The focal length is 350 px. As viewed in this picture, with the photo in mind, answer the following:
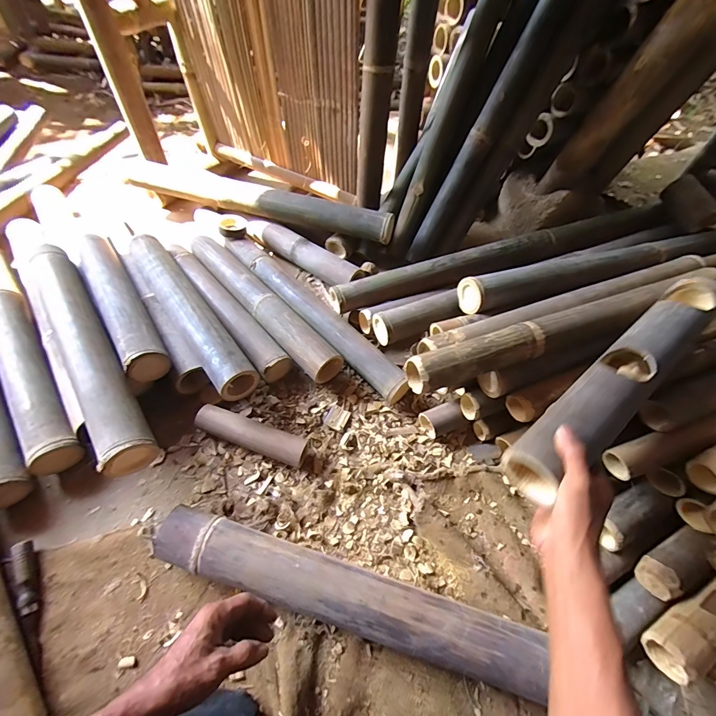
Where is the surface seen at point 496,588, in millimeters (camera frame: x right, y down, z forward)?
(219, 363, 550)

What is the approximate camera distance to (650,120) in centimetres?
83.8

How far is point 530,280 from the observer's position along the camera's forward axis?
710mm

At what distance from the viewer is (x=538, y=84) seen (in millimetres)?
783

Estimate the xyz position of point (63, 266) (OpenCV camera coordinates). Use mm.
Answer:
(-654, -204, 775)

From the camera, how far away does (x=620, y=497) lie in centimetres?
56.7

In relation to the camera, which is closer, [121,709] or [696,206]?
[121,709]

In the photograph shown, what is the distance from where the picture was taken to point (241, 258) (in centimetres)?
92.8

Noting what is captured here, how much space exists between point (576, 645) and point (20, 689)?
65.6 centimetres

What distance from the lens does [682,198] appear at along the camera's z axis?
0.931 m

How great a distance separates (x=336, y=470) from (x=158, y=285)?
554mm

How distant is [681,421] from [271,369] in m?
0.710

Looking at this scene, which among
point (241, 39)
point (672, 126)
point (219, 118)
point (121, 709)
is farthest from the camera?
point (672, 126)

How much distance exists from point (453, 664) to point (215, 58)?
4.555 feet

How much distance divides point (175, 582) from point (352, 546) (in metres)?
0.285

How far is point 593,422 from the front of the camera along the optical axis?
42.3cm

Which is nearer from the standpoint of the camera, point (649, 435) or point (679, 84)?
point (649, 435)

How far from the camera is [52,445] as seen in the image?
1.958 ft

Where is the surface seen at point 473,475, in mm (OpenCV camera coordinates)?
(215, 219, 651)

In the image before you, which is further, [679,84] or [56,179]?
[56,179]

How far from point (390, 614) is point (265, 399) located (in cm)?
44.5

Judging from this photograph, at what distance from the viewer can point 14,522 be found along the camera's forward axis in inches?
22.85

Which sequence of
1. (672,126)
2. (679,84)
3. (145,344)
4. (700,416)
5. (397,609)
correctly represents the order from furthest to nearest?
(672,126), (679,84), (145,344), (700,416), (397,609)
